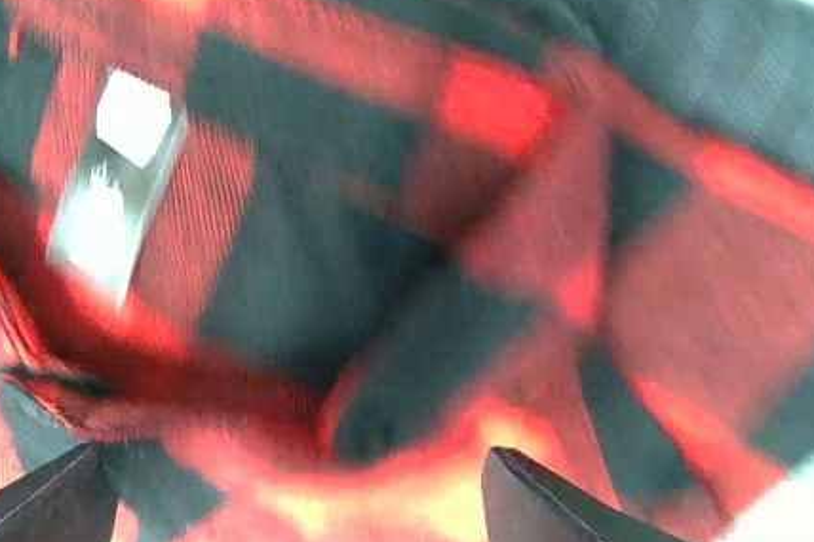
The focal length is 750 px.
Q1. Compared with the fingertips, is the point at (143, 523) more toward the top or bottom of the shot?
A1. Bottom

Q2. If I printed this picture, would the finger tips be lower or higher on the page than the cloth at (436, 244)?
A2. Lower

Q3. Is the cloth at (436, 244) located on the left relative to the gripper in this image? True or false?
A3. False

